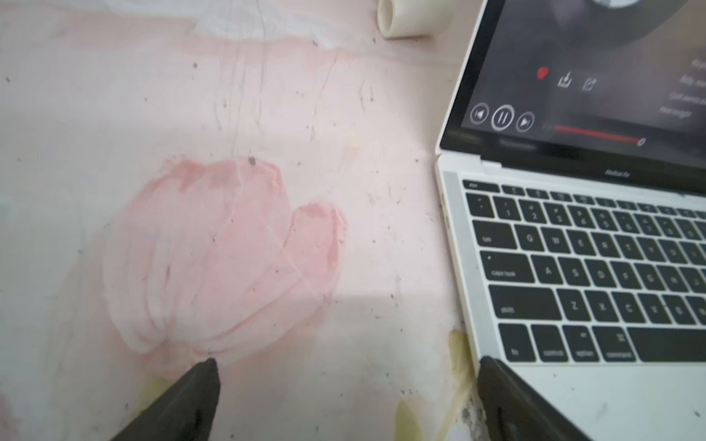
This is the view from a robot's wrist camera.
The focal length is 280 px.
Is it the spot at <562, 380> or the spot at <170, 440> that's closer to the camera?
The spot at <170, 440>.
Work out how far the spot at <12, 174> is from the camera's viewpoint. (Unit: cm)
12.9 cm.
Let me check the distance from the spot at <406, 69> to the spot at <170, 440>. (Unit: cm)
25.2 cm.
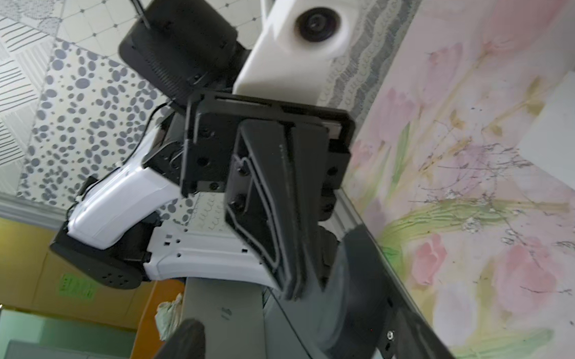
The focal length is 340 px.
Is it the spot at <414, 251> or the spot at <202, 11> that's closer to the camera?
The spot at <202, 11>.
Work out how far the spot at <412, 1> is from the camera's viewpoint. (Unit: cm)
68.3 cm.
Let me check the distance from the spot at <478, 332> to the spot at <414, 251>. (Unit: cm)
13.2 cm.
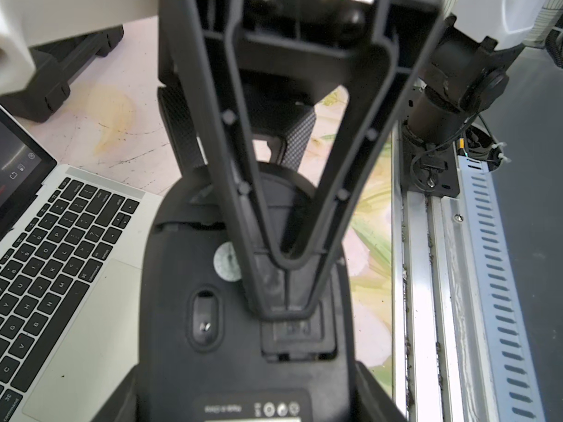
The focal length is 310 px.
Work out how far the spot at <531, 331> is from the camera's viewpoint. (Unit: cm)
35.0 cm.
Let me check the distance from the spot at <79, 268> to the spot at <14, 178>. (Unit: cm)
12.9 cm.
